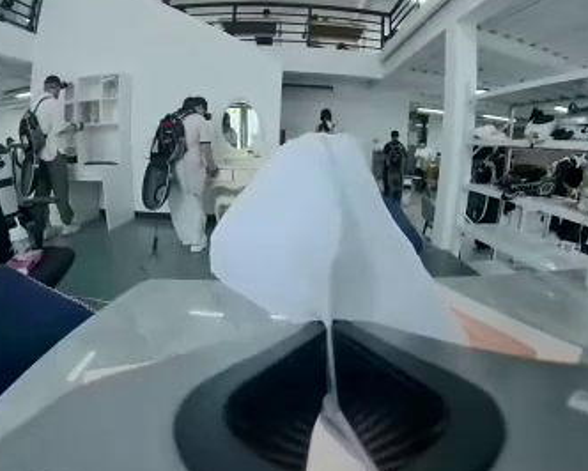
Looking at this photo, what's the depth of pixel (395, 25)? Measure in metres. 3.83 m
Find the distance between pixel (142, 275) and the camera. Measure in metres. 2.09 m
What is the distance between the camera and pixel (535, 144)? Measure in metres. 1.29 m
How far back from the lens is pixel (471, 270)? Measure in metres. 2.10 m
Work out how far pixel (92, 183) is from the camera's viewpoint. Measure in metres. 3.17 m
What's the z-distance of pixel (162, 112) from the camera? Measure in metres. 3.02 m
